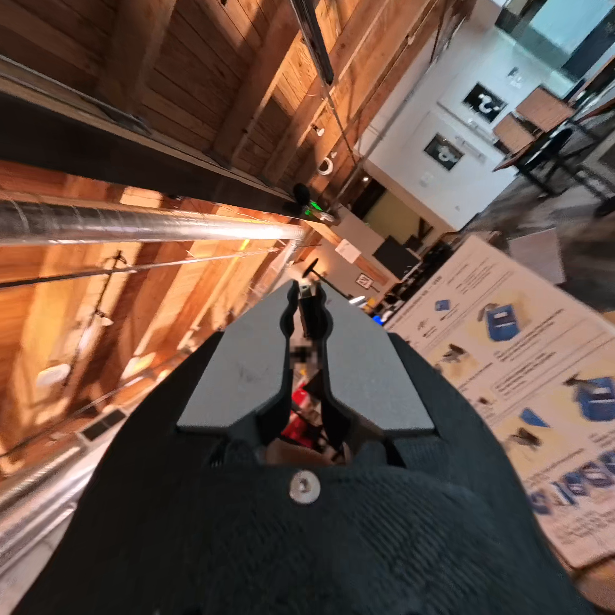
Input: Work out how far pixel x=268, y=139 is from the camera's viewpoint.
a: 11.9 feet b: 22.5 feet c: 6.3 feet d: 42.7 feet
Output: a
Input: the depth at pixel x=598, y=144?
a: 3.2 feet b: 2.0 feet
Output: b
Input: Does pixel x=278, y=65 fall at a range of less than 6 feet from the camera?
a: No b: Yes
Output: a
Input: Camera-to-pixel x=217, y=170 range?
a: 3.8 feet b: 5.7 feet c: 8.5 feet
Output: c
